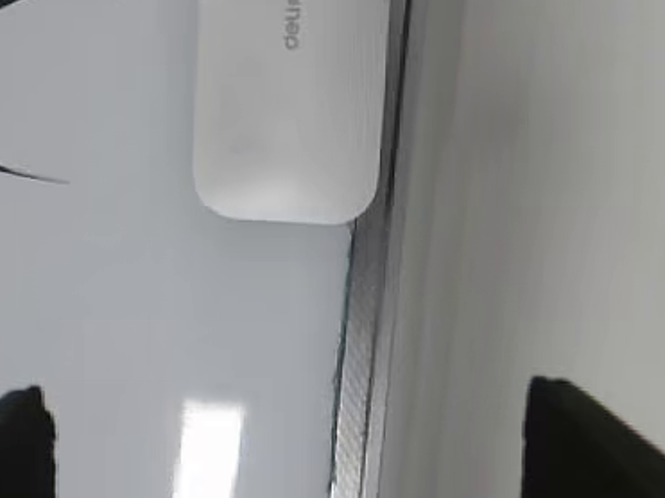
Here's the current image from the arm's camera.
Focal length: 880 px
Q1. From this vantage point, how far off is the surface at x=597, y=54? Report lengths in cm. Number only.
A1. 32.4

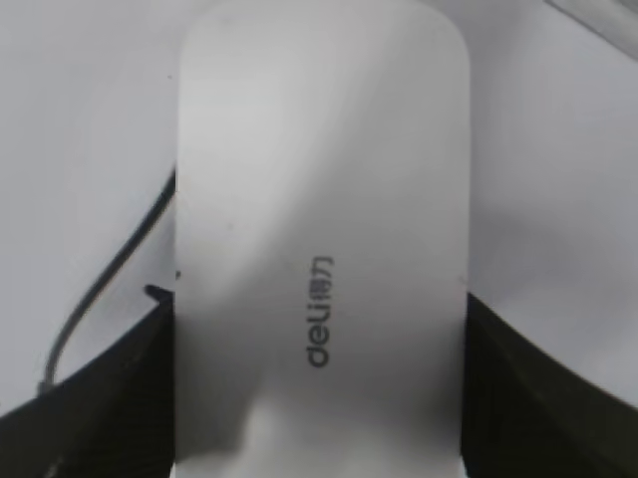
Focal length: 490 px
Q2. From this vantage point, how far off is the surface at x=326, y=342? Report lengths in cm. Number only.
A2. 9.7

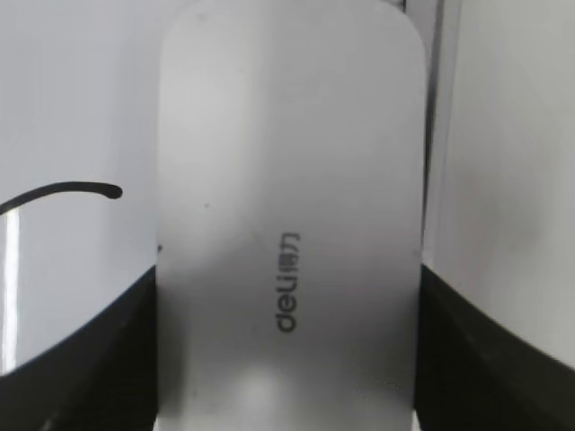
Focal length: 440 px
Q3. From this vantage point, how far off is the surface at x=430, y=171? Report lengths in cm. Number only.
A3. 16.0

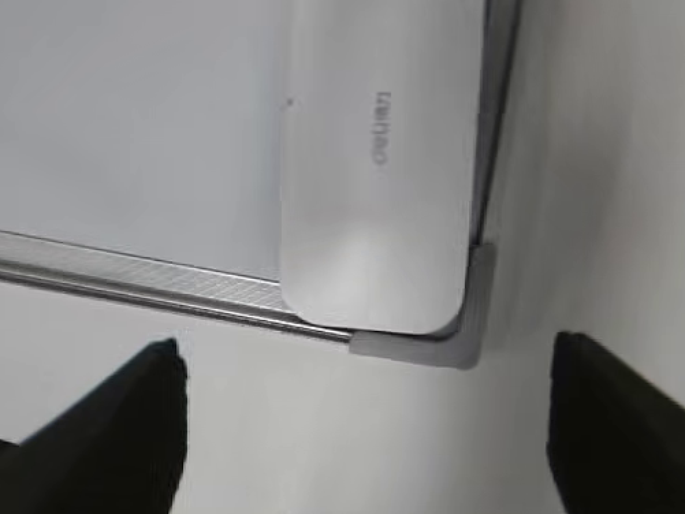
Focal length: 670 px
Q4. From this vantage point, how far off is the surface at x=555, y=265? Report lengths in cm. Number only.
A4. 25.4

